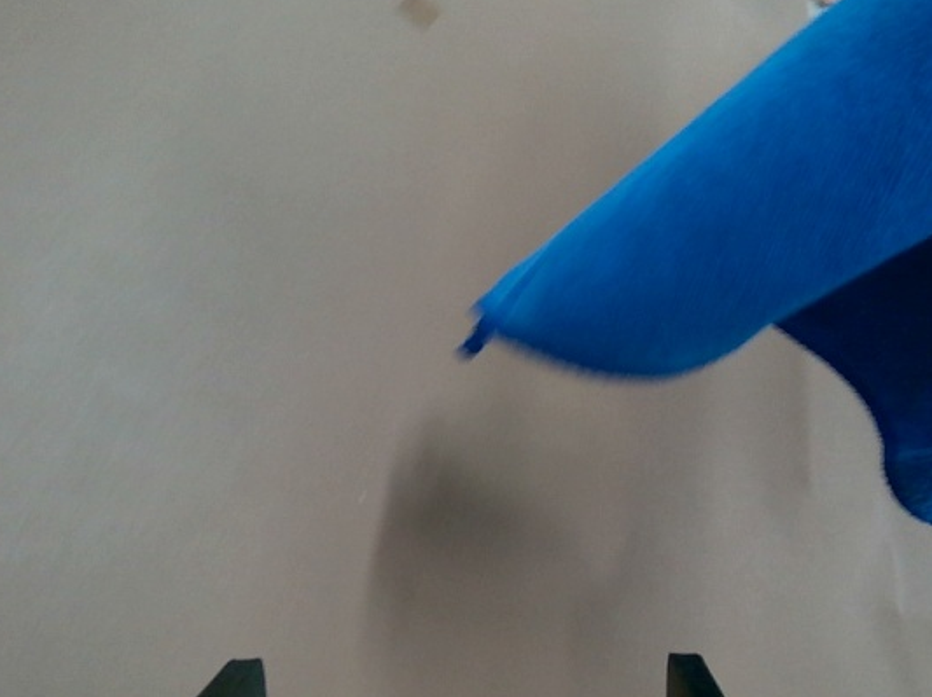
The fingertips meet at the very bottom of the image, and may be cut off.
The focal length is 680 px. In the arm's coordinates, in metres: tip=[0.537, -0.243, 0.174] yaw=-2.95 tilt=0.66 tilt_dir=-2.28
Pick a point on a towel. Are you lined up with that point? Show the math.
Towel: pixel (862, 201)
Going straight down, the gripper lands at: (289, 654)
Offset right in the picture ≈ 0.088 m
Offset up in the picture ≈ 0.121 m
Picture right, in the arm's axes = (cos(yaw), sin(yaw)) = (cos(-2.95), sin(-2.95)) = (-0.982, -0.190)
Picture up, in the arm's axes = (-sin(yaw), cos(yaw)) = (0.190, -0.982)
Move = offset right × picture right + offset up × picture up = 0.088 × (-0.982, -0.190) + 0.121 × (0.190, -0.982) = (-0.063, -0.136) m
Target = tip + move = (0.537, -0.243) + (-0.063, -0.136) = (0.474, -0.379) m
Distance to move = √((-0.063)² + (-0.136)²) = 0.150 m
Lined up (within 0.02 m)? 0.150 ≥ 0.02, so no
